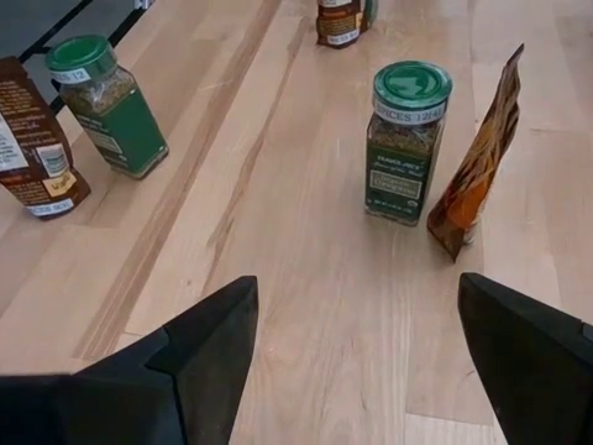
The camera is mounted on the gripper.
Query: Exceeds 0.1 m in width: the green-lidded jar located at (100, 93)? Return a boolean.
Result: false
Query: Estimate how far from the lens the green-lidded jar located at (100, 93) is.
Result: 0.284 m
